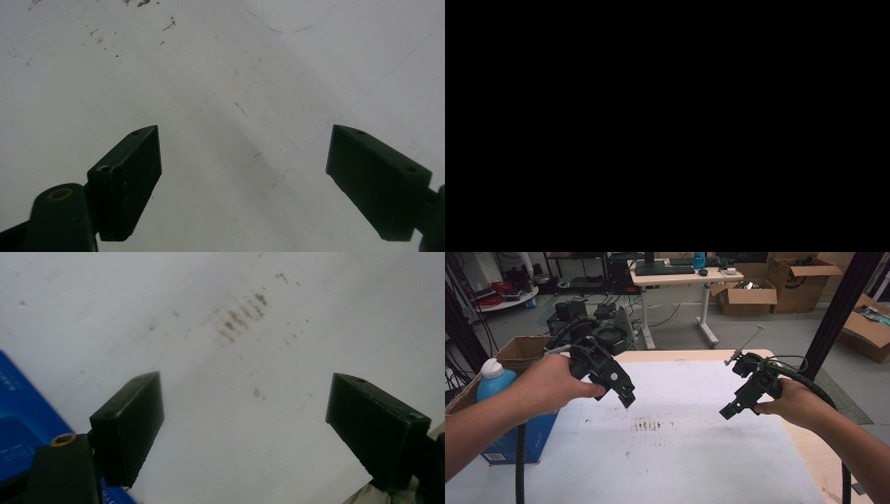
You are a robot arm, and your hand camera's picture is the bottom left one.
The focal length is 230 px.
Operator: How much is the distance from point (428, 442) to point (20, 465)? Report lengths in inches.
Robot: They're about 10.5 inches apart.
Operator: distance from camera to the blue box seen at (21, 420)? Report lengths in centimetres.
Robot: Approximately 21.7 centimetres.
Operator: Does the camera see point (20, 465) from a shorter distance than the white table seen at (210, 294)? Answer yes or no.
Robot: yes
